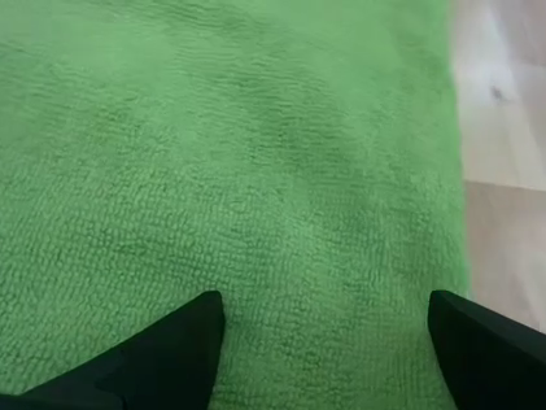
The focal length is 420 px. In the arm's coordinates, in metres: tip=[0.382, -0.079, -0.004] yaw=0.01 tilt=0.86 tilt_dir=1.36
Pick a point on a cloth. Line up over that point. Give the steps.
Cloth: pixel (326, 313)
Going straight down, the gripper lands at: (323, 311)
Offset right in the picture ≈ 0.001 m
Offset up in the picture ≈ -0.001 m
Picture right, in the arm's axes = (cos(yaw), sin(yaw)) = (cos(0.01), sin(0.01)) = (1.000, 0.010)
Picture up, in the arm's axes = (-sin(yaw), cos(yaw)) = (-0.010, 1.000)
Move = offset right × picture right + offset up × picture up = 0.001 × (1.000, 0.010) + (-0.001) × (-0.010, 1.000) = (0.001, -0.001) m
Goal = tip + move = (0.382, -0.079) + (0.001, -0.001) = (0.383, -0.080) m
Length of the move = √(0.001² + (-0.001)²) = 0.001 m
Lined up already (within 0.02 m)? 0.001 < 0.02, so yes
